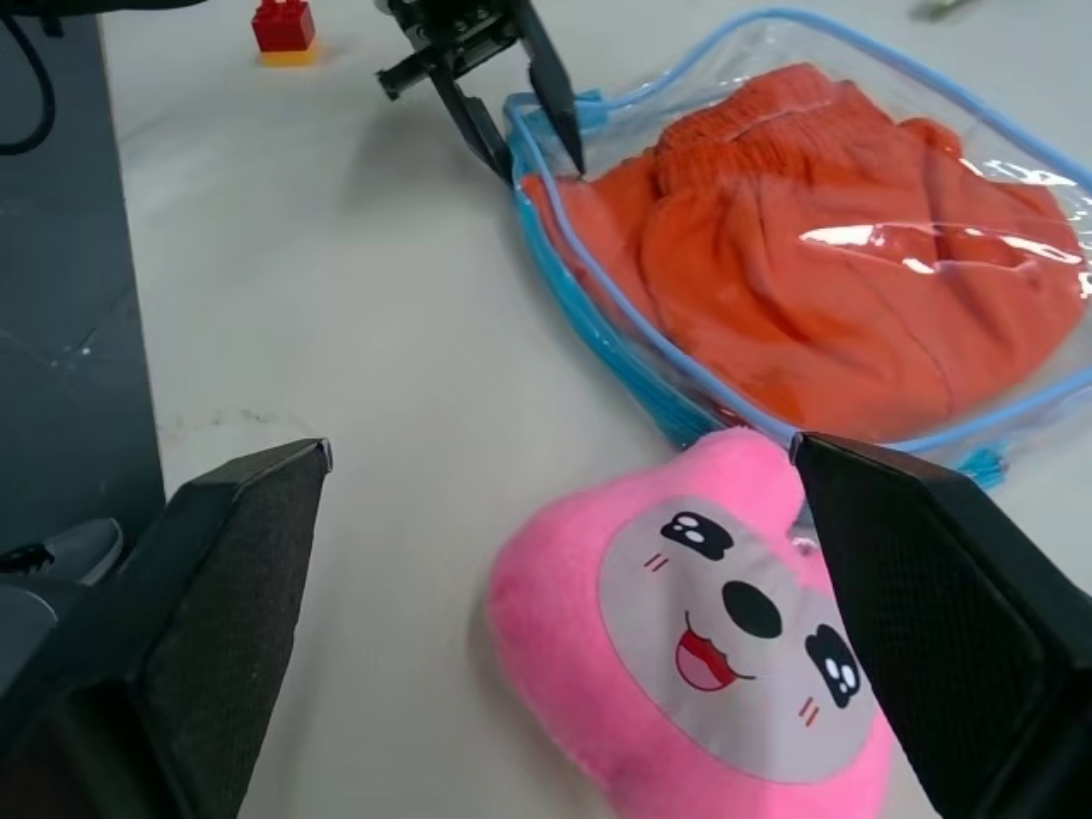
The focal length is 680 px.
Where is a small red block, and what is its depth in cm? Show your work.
Position in the image: (280, 29)
Edges: (253, 26), (313, 26)
Apparent size = 313 - 253 = 60 px
Physical size ≈ 3.4 cm
Distance from the camera = focal length * physical size / apparent size = 680 * 3.4 / 60 = 38.5 cm
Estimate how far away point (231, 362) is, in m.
0.261
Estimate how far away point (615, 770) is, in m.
0.131
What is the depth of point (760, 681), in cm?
13.1
